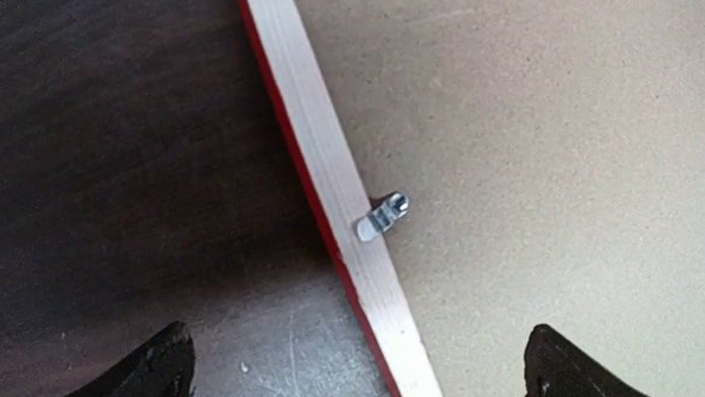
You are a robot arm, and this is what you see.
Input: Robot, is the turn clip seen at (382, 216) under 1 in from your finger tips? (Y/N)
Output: N
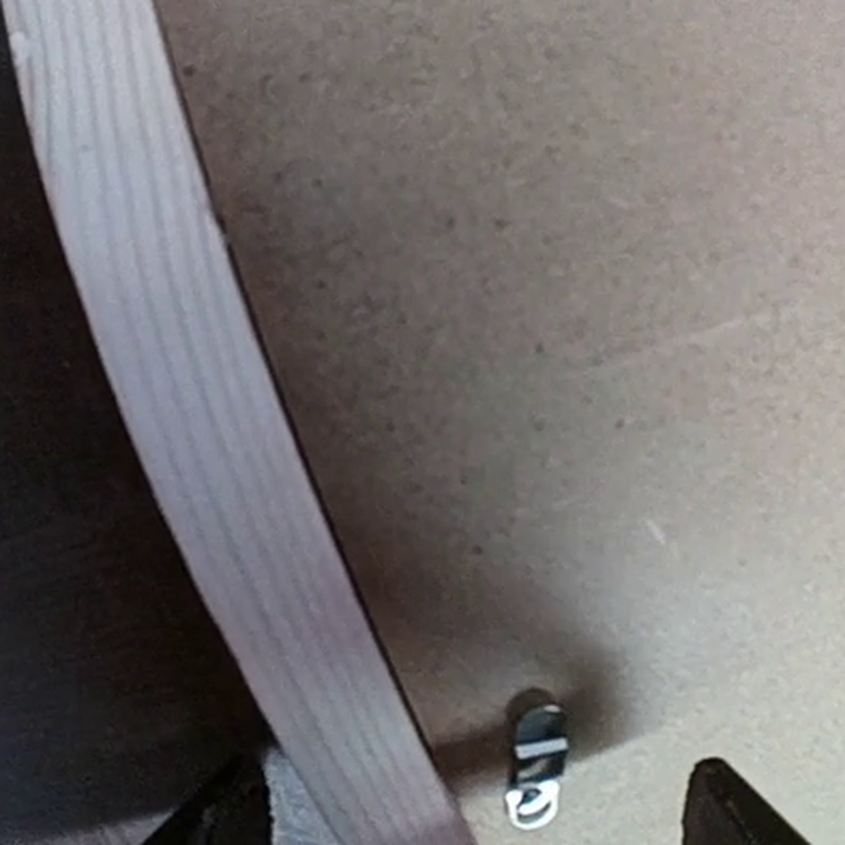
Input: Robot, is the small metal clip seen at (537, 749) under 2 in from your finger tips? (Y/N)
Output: Y
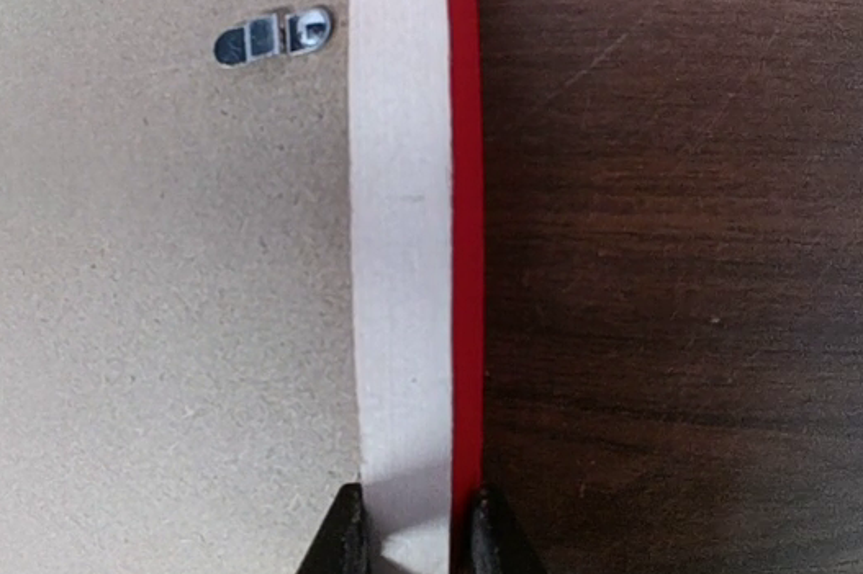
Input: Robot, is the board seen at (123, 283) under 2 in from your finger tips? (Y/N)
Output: N
